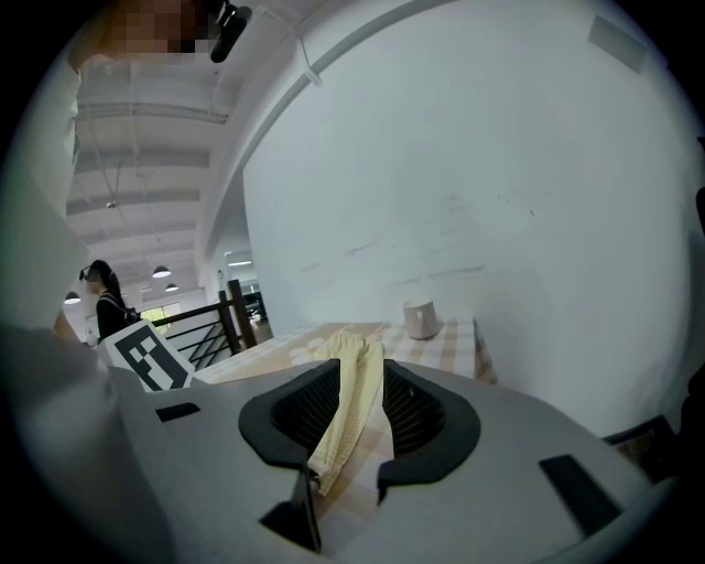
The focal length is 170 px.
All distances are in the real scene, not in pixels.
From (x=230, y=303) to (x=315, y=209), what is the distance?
2.075m

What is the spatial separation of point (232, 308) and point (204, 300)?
3.062m

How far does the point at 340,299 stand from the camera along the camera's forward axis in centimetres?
71.3

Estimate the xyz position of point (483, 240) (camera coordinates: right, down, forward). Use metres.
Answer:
(0.335, -0.104, 0.379)

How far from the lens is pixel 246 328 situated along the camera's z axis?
6.840 ft

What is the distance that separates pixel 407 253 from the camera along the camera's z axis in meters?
0.512

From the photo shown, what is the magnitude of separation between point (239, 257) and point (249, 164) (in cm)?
386.0

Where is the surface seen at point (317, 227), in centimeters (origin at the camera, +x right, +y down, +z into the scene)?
(-18.0, -23.5, 72.0)

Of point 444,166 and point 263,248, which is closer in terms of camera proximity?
point 444,166

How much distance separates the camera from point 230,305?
1.945 meters

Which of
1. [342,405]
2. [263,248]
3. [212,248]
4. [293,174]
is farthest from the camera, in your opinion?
[212,248]

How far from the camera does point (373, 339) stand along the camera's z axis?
477 mm

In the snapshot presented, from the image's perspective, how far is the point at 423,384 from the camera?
0.233 ft

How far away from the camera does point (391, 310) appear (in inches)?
22.73

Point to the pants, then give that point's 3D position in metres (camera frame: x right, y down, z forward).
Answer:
(351, 397), at (-0.010, 0.204, 0.254)

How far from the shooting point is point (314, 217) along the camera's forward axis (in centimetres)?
72.3

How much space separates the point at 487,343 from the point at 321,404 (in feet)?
1.718

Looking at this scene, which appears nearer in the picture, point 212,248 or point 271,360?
point 271,360
